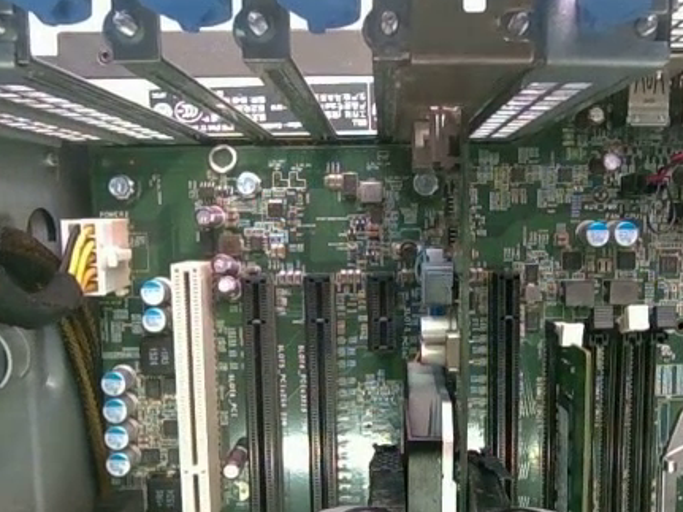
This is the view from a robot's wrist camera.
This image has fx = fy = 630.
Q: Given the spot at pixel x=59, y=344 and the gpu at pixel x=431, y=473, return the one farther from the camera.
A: The spot at pixel x=59, y=344
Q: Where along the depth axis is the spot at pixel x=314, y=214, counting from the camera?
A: 21.0 centimetres
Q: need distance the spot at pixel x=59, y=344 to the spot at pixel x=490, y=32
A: 17.0 centimetres
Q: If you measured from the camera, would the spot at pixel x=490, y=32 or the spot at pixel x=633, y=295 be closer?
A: The spot at pixel x=490, y=32
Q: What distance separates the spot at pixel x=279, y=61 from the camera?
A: 10.3 centimetres
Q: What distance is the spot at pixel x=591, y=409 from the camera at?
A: 18.7 centimetres
